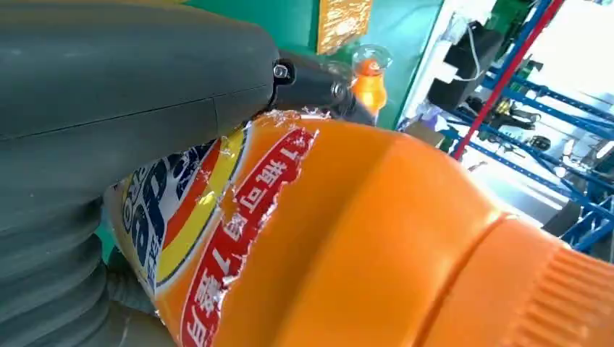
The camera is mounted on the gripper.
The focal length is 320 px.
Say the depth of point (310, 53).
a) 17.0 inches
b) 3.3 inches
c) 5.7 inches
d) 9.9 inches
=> a
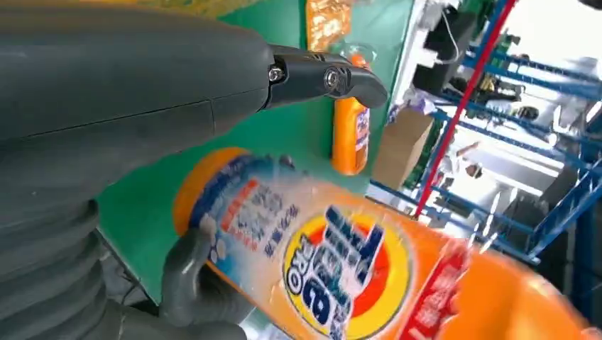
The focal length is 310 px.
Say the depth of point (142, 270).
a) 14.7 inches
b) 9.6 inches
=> a
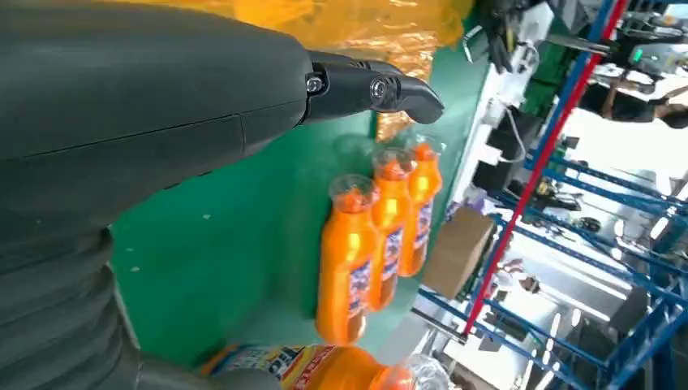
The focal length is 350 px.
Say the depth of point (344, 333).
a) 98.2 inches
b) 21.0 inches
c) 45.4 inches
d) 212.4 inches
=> b
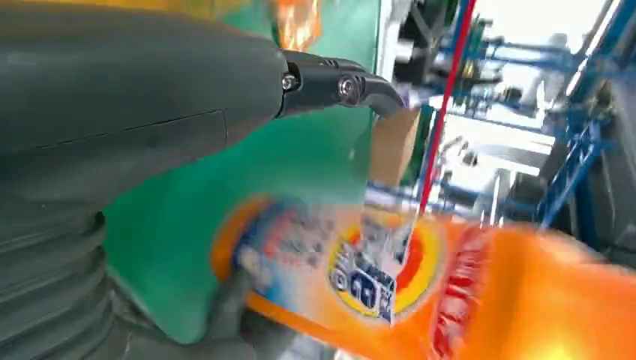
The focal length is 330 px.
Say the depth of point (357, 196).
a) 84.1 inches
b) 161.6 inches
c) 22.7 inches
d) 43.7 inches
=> d
